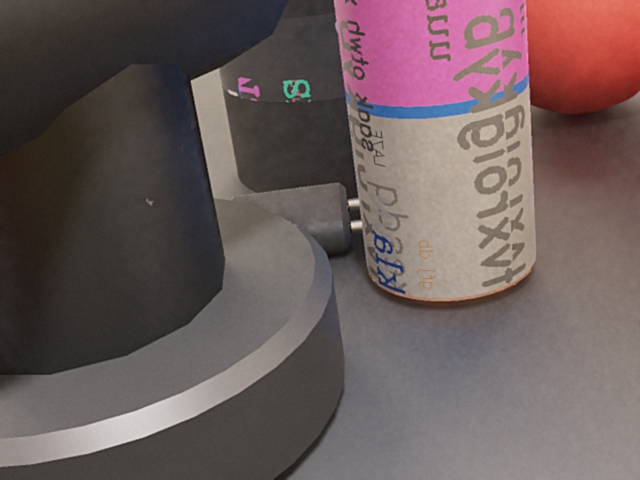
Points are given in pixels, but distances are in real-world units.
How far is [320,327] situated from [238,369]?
2.9cm

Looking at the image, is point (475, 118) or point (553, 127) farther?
point (553, 127)

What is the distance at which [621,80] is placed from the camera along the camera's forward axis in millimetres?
398

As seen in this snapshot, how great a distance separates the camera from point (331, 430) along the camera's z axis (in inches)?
9.84

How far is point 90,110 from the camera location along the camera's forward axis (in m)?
0.21

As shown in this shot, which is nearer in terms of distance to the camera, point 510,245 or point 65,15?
point 65,15

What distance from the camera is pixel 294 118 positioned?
36.9 centimetres

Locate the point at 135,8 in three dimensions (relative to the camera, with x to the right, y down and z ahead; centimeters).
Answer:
(-3.7, -4.6, 19.8)

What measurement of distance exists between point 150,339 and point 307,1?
0.16 m

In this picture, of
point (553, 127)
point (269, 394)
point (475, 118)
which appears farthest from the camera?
point (553, 127)

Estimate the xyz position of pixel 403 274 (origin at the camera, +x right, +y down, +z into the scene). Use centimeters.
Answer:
(2.5, 1.0, 29.4)

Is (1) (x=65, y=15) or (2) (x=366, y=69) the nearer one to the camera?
(1) (x=65, y=15)

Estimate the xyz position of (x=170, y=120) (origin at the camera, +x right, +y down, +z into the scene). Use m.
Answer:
(-0.034, -0.027, 0.224)

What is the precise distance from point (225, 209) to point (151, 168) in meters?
0.08

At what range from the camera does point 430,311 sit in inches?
11.66

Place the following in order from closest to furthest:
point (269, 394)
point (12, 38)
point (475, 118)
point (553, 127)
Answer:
point (12, 38)
point (269, 394)
point (475, 118)
point (553, 127)

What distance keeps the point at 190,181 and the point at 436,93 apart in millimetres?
73

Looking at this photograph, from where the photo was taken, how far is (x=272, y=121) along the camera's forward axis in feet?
1.23

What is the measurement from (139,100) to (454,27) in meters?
0.09

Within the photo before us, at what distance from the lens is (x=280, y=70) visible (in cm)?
36.2

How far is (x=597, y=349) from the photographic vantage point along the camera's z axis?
26.7cm

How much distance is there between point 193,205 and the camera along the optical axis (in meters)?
0.23

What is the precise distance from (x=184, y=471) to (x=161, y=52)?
0.09 metres
